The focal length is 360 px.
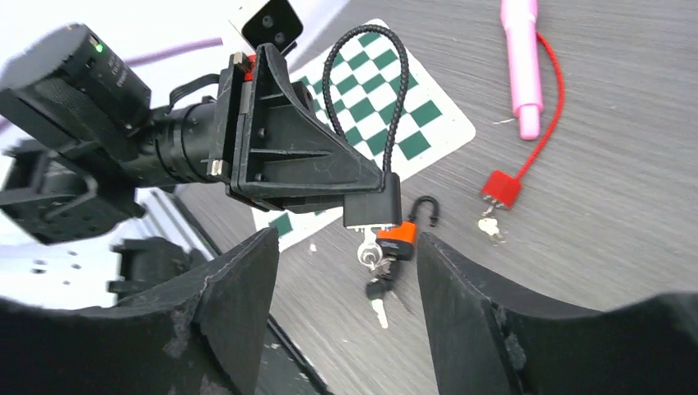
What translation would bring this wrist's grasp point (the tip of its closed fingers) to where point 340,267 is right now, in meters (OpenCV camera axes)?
(-0.010, 0.070, 0.298)

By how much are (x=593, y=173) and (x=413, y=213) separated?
0.634ft

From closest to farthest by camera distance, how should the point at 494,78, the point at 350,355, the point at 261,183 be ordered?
the point at 261,183 < the point at 350,355 < the point at 494,78

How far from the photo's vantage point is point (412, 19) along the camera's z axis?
59.8 centimetres

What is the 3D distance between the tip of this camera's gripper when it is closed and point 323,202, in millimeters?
91

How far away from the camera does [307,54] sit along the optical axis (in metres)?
0.683

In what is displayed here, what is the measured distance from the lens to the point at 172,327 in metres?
0.065

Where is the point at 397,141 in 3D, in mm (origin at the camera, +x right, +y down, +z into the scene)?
(65, -79, 494)

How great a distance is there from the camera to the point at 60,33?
0.207 meters

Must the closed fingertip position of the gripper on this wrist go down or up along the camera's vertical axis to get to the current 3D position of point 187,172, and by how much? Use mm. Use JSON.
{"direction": "up", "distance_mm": 35}

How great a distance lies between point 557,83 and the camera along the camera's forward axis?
17.00 inches

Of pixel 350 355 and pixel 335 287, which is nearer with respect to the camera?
pixel 350 355

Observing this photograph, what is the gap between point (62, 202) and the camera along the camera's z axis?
0.250 metres

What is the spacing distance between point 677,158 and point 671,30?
16.8 cm

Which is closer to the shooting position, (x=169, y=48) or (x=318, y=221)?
(x=318, y=221)

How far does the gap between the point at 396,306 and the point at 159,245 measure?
287mm

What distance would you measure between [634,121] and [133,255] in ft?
1.860

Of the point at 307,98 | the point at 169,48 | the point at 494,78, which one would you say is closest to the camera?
the point at 307,98

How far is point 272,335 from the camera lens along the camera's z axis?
1.460 feet

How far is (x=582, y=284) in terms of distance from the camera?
1.082 ft

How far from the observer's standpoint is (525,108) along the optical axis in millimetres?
406

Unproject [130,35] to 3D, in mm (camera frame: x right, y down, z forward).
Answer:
(-350, -258, 558)

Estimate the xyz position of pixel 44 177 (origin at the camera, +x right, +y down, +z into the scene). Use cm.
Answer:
(-22.0, -1.5, 25.2)

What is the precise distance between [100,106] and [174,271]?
25.7 centimetres

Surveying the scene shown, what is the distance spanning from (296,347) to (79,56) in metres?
0.356

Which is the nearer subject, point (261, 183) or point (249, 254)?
point (249, 254)

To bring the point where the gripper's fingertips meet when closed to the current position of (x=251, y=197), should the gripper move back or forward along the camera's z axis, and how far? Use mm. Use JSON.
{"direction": "forward", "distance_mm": 68}
